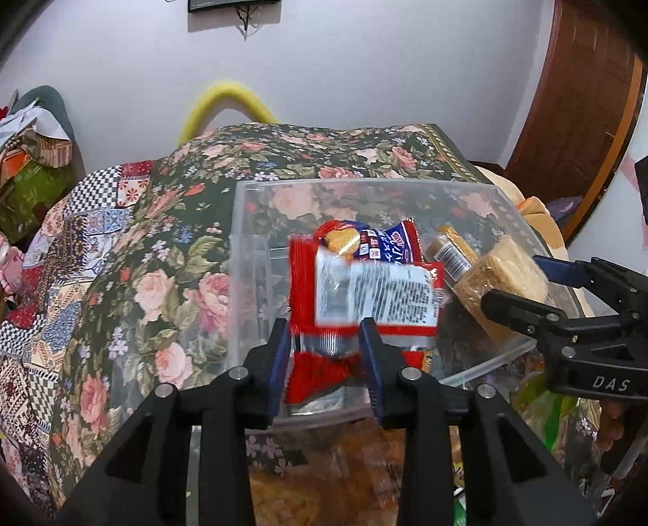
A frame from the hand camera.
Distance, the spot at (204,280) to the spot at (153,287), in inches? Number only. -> 2.0
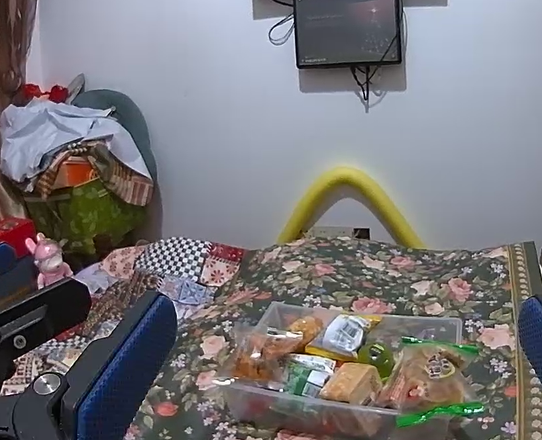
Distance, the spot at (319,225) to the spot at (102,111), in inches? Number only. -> 43.4
